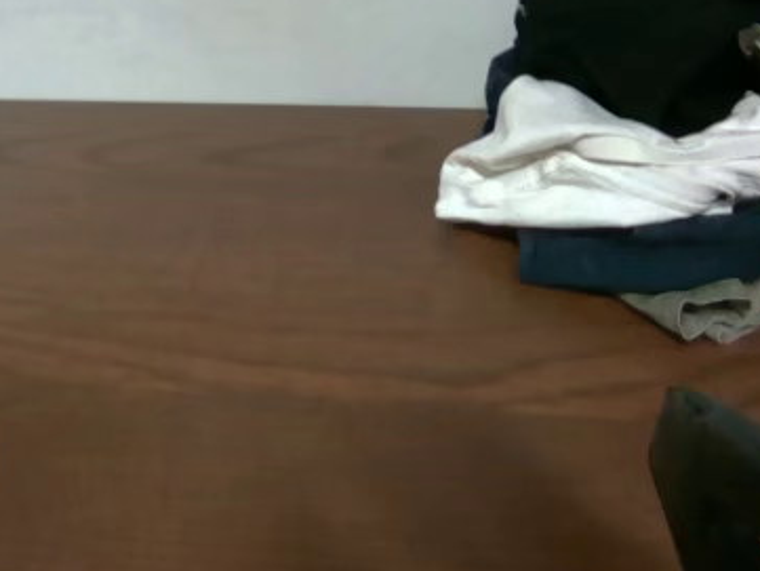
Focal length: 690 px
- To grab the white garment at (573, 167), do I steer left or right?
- right
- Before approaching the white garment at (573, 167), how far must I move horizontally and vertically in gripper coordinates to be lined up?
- 14.5 centimeters right; 7.4 centimeters down
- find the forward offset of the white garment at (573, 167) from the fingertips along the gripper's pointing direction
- 28.5 centimeters
